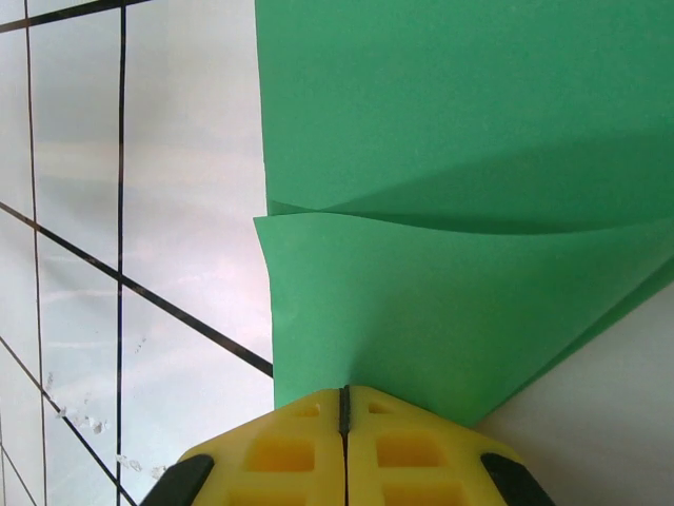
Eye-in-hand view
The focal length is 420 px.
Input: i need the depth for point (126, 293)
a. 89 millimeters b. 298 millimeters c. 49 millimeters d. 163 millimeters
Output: d.
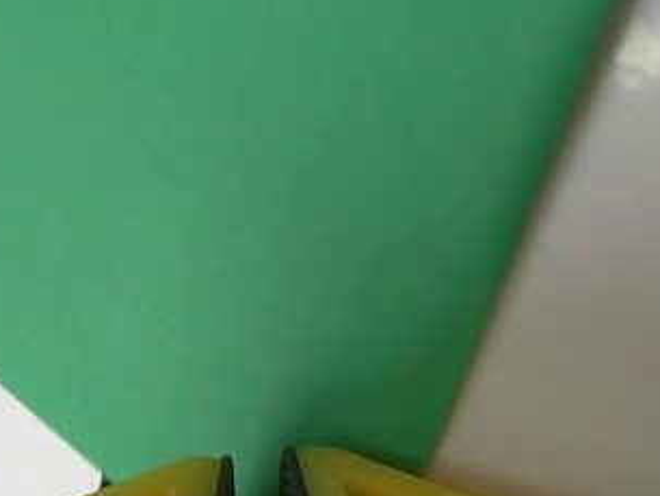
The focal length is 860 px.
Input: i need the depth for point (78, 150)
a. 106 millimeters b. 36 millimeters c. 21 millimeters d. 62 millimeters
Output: a.
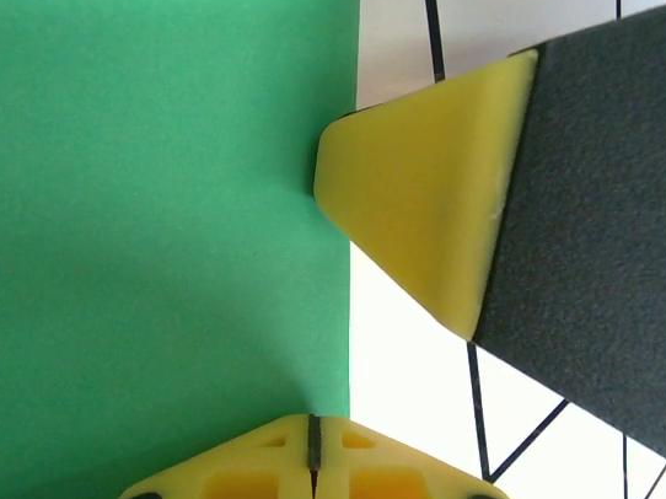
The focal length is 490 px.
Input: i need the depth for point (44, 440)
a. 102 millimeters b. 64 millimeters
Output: b.
